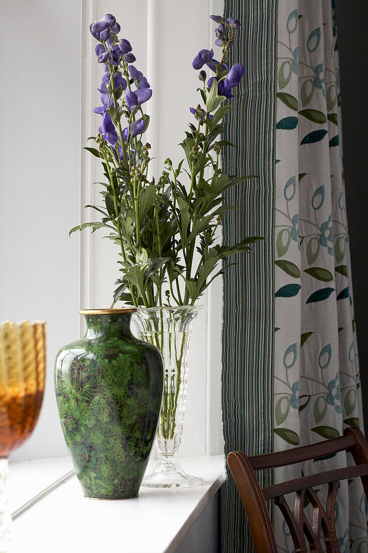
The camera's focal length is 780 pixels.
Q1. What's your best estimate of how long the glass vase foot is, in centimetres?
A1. approx. 7.8 centimeters

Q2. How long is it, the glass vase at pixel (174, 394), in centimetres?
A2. approx. 24.2 centimeters

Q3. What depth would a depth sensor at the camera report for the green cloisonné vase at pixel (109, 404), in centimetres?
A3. approx. 92.2 centimeters

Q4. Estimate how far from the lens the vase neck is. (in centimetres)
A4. approx. 96.4 centimeters

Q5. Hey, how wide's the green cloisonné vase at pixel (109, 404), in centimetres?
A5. approx. 12.4 centimeters

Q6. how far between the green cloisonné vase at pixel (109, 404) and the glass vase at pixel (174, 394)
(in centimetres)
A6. approx. 14.9 centimeters

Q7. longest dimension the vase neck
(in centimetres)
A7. approx. 5.4 centimeters

